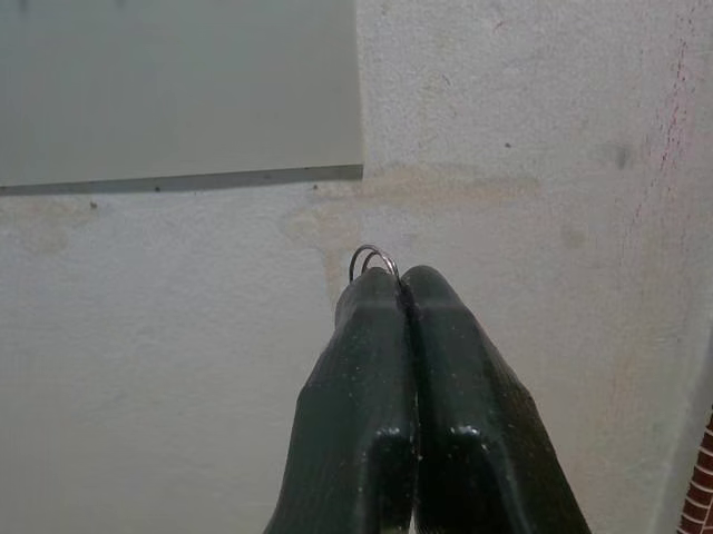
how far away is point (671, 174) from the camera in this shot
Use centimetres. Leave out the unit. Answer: 30.3
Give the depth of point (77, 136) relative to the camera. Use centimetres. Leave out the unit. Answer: 30.5
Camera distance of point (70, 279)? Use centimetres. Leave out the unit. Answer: 34.8
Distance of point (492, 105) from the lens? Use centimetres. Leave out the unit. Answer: 29.1
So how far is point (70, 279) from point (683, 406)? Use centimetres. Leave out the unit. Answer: 50.9
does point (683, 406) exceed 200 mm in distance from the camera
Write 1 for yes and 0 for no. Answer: 1
